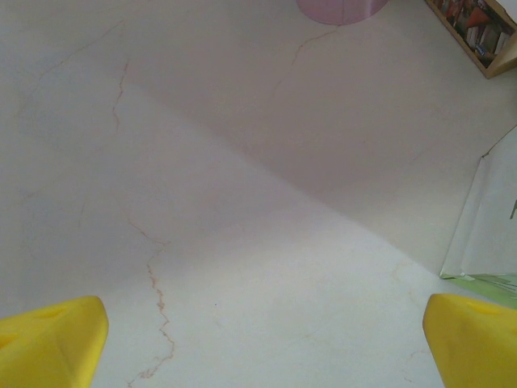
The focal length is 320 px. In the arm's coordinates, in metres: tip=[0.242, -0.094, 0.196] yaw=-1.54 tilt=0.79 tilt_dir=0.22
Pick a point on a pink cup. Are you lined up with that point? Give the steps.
Pink cup: at (338, 12)
Where the gripper would land if it went straight down: (306, 304)
Offset right in the image ≈ 0.049 m
Offset up in the image ≈ 0.278 m
Image right, in the arm's axes = (cos(yaw), sin(yaw)) = (cos(-1.54), sin(-1.54)) = (0.031, -1.000)
Image up, in the arm's axes = (-sin(yaw), cos(yaw)) = (1.000, 0.031)
Move = offset right × image right + offset up × image up = 0.049 × (0.031, -1.000) + 0.278 × (1.000, 0.031) = (0.280, -0.040) m
New position = tip + move = (0.242, -0.094) + (0.280, -0.040) = (0.522, -0.134) m
Distance to move = √(0.280² + (-0.040)²) = 0.283 m
Lined up (within 0.02 m)? 0.283 ≥ 0.02, so no
